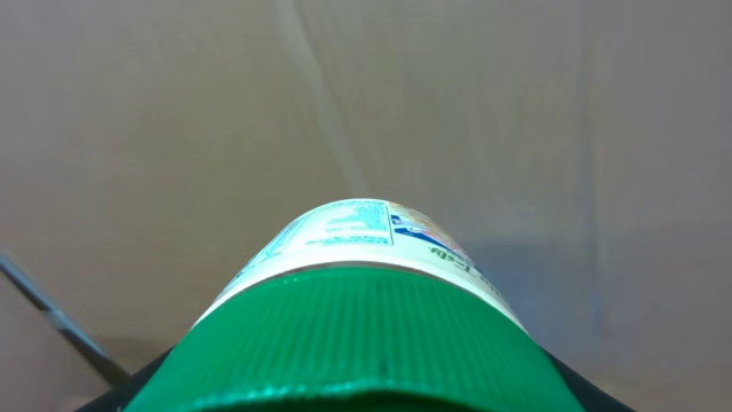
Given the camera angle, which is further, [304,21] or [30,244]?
[30,244]

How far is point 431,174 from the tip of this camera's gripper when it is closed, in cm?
16.5

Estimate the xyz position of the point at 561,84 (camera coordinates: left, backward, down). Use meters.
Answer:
(-0.103, -0.192, -0.063)

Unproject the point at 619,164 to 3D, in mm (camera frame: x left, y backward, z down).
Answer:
(-140, -201, -22)

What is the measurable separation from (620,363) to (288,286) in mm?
300

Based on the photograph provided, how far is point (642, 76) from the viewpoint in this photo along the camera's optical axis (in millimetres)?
179

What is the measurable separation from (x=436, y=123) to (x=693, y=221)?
15.1cm

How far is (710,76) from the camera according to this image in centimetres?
17.0

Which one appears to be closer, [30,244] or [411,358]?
[411,358]

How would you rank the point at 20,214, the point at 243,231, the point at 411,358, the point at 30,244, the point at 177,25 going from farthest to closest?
1. the point at 30,244
2. the point at 20,214
3. the point at 243,231
4. the point at 177,25
5. the point at 411,358

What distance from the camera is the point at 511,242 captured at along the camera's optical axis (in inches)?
9.76

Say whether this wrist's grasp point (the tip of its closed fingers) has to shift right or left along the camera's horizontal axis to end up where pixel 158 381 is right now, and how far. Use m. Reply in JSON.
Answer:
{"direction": "left", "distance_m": 0.035}

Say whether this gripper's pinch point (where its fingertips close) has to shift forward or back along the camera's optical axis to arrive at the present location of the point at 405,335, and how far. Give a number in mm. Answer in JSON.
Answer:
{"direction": "back", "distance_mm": 37}

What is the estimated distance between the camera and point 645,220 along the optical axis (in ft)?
0.69

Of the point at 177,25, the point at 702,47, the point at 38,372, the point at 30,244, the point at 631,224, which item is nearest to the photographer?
the point at 702,47

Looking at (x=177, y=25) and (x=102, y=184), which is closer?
(x=177, y=25)

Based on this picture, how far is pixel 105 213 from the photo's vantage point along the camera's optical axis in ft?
1.31

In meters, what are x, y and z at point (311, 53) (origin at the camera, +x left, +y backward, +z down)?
(0.032, -0.230, -0.094)

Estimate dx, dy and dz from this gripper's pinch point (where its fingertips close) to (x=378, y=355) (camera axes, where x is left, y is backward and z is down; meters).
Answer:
(-0.002, 0.041, -0.013)

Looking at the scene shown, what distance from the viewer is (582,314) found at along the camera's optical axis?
10.14 inches

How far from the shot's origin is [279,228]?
318 mm

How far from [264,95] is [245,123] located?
0.03 meters

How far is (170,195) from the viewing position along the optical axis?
0.34 m

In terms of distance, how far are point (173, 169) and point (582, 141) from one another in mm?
312

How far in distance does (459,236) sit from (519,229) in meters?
0.04

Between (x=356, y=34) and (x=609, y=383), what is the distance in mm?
313

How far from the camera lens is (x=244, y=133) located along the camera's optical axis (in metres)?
0.28
